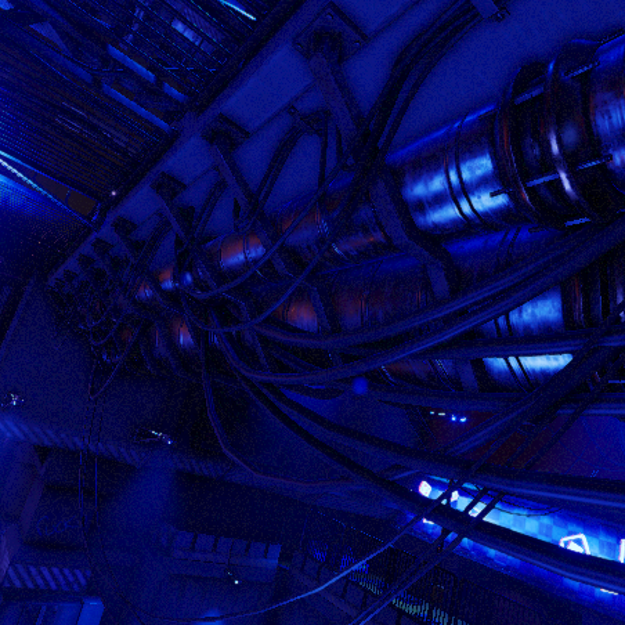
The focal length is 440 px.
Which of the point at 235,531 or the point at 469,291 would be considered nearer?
the point at 469,291

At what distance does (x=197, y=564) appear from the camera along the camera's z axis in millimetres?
16418

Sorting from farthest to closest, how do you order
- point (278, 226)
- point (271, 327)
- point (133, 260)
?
point (133, 260) → point (271, 327) → point (278, 226)

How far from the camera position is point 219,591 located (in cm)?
1705

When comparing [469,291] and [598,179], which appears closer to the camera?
[598,179]

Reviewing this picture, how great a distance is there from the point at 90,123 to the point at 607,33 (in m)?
4.99

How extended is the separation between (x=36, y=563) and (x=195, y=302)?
13.0 meters

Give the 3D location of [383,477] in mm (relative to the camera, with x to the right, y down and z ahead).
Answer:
(552, 1337, 3617)

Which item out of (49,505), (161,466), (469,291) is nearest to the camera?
(469,291)

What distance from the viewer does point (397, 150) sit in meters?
3.61

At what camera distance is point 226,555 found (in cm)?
1740

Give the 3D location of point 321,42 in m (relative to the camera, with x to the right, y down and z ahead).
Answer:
(0.04, -1.78, 3.01)

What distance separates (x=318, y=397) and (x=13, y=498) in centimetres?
3200

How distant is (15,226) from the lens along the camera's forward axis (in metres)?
9.40

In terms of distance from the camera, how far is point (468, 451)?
3.25 metres

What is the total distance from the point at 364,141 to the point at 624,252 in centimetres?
176

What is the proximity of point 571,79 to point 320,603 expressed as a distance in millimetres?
19167

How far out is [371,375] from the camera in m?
5.00

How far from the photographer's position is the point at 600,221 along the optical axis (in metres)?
2.84

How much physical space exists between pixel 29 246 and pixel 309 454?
15.1m

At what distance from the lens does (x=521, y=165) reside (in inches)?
108

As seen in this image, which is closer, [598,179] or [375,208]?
[598,179]

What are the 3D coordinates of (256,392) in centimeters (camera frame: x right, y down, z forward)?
(-72, 100, 544)
